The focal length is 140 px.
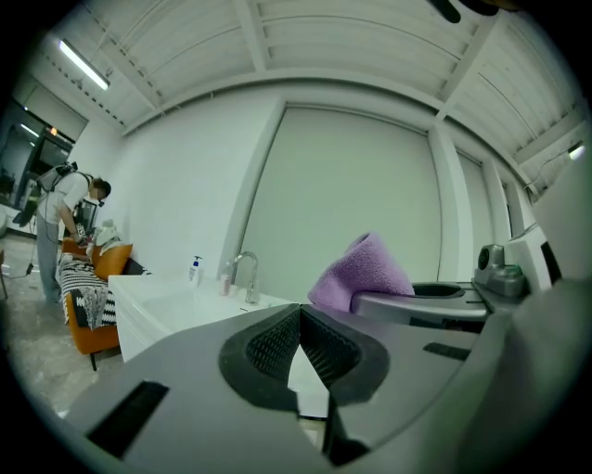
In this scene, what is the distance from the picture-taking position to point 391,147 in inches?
38.53

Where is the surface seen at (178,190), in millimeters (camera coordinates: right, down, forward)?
(-954, -375, 917)

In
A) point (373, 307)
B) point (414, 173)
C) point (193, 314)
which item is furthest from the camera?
point (414, 173)

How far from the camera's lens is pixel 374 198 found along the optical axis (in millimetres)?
920

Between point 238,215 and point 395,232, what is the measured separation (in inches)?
43.17

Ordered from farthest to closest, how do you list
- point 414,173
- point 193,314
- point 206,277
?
point 414,173, point 206,277, point 193,314

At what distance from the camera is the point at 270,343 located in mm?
65

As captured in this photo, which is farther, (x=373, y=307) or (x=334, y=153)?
(x=334, y=153)

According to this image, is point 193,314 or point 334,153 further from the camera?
point 334,153

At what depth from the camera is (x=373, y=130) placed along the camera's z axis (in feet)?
3.35

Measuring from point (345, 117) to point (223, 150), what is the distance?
1.17 meters

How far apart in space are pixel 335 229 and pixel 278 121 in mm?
1181

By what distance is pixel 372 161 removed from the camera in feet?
3.18

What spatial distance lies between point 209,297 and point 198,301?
0.210 ft

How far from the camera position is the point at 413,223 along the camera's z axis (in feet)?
2.85

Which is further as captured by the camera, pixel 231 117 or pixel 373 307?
pixel 231 117

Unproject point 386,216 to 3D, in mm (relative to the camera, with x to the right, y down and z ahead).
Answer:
(646, -145, 893)

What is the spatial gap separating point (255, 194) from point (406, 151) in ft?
4.59

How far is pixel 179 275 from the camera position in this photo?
741 millimetres

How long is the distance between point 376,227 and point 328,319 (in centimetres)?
97.7

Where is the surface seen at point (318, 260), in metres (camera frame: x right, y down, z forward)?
(0.147, 0.150, 0.891)

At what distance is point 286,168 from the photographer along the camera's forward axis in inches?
40.54

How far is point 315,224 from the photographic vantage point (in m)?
0.93
